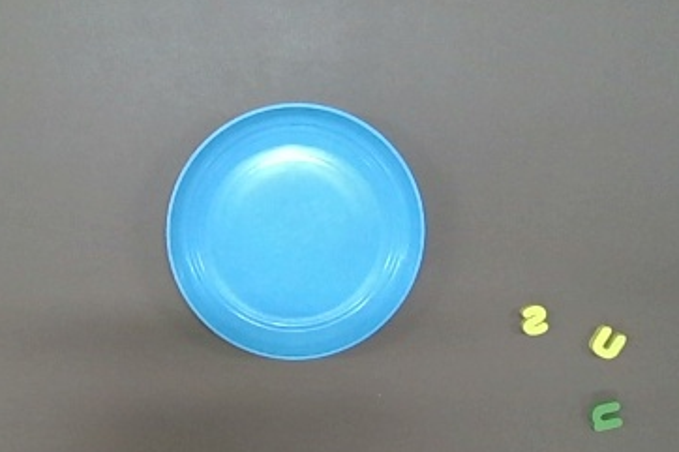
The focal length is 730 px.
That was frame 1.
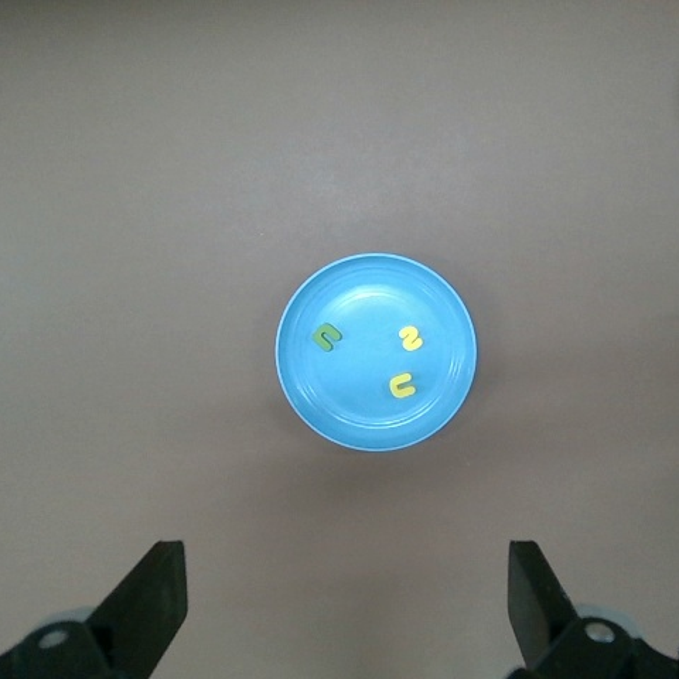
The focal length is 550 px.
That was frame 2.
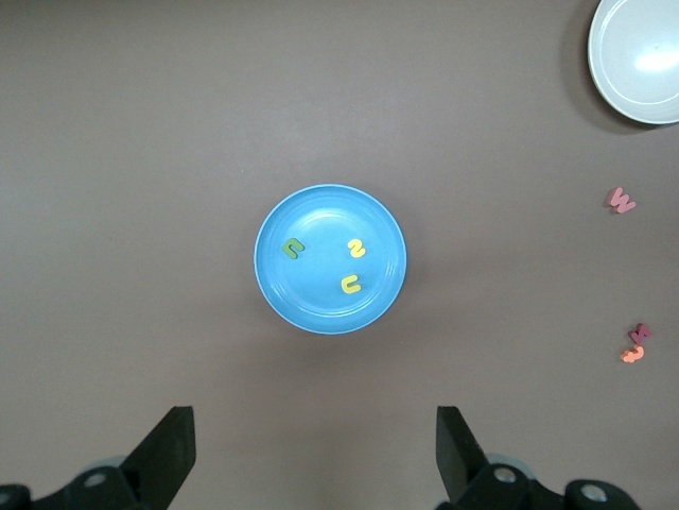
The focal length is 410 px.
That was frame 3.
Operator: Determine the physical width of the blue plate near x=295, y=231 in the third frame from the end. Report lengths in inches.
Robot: 7.8
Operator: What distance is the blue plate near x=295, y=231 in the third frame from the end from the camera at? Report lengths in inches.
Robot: 22.6
